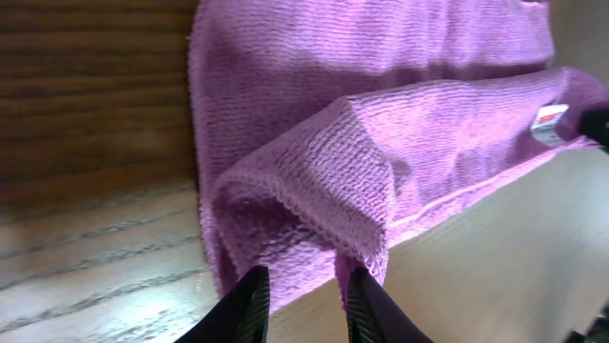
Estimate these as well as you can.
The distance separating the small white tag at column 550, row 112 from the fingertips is 9.2 inches.
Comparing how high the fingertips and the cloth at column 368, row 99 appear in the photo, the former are lower.
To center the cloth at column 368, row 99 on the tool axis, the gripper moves 1.1 inches right and 1.6 inches up.
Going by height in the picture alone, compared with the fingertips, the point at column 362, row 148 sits higher.
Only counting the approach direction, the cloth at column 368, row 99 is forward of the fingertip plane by 2.5 inches.
